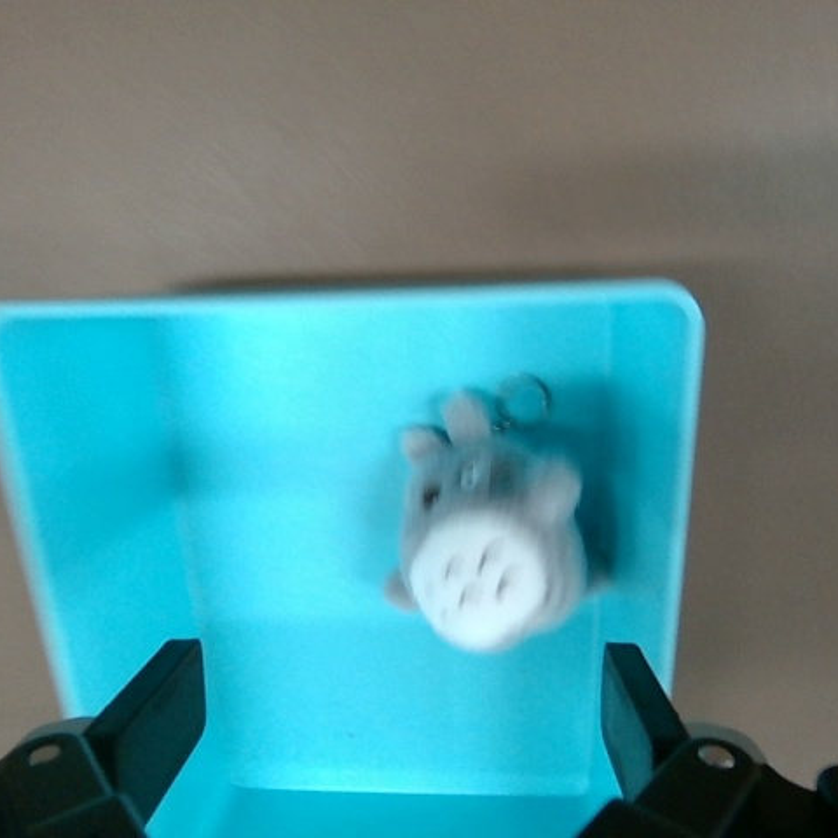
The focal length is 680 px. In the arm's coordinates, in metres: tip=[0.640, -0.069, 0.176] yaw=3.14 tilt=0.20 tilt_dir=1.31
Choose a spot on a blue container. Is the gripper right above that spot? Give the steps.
Blue container: pixel (205, 472)
Where the gripper would land: (437, 478)
Offset right in the image ~ -0.122 m
Offset up in the image ~ -0.009 m
Image right, in the arm's axes = (cos(yaw), sin(yaw)) = (cos(3.14), sin(3.14)) = (-1.000, 0.002)
Image up, in the arm's axes = (-sin(yaw), cos(yaw)) = (-0.002, -1.000)
Move = offset right * image right + offset up * image up = -0.122 * (-1.000, 0.002) + (-0.009) * (-0.002, -1.000) = (0.122, 0.009) m
Goal = tip + move = (0.640, -0.069) + (0.122, 0.009) = (0.762, -0.060) m
Length of the move = sqrt(0.122**2 + 0.009**2) = 0.122 m
Lined up (within 0.02 m)? 0.122 >= 0.02, so no
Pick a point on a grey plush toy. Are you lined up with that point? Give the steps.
Grey plush toy: pixel (493, 545)
Where the gripper would land: (437, 478)
Offset right in the image ~ 0.024 m
Offset up in the image ~ -0.017 m
Image right, in the arm's axes = (cos(yaw), sin(yaw)) = (cos(3.14), sin(3.14)) = (-1.000, 0.002)
Image up, in the arm's axes = (-sin(yaw), cos(yaw)) = (-0.002, -1.000)
Move = offset right * image right + offset up * image up = 0.024 * (-1.000, 0.002) + (-0.017) * (-0.002, -1.000) = (-0.024, 0.017) m
Goal = tip + move = (0.640, -0.069) + (-0.024, 0.017) = (0.616, -0.052) m
Length of the move = sqrt((-0.024)**2 + 0.017**2) = 0.029 m
Lined up (within 0.02 m)? 0.029 >= 0.02, so no
